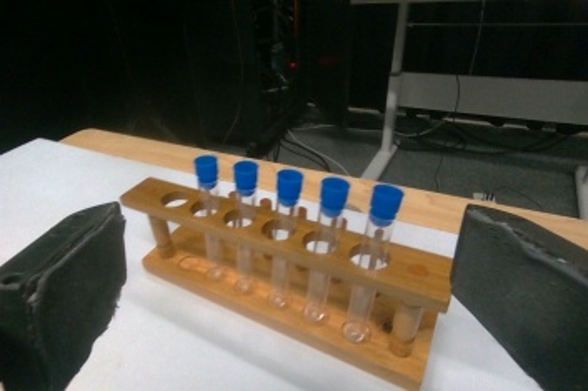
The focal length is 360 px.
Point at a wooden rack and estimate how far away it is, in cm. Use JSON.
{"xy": [290, 288], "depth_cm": 28.7}
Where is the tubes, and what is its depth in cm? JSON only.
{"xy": [333, 197], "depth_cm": 20.1}
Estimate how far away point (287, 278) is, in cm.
26.1
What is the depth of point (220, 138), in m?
1.728
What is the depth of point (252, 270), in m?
0.285
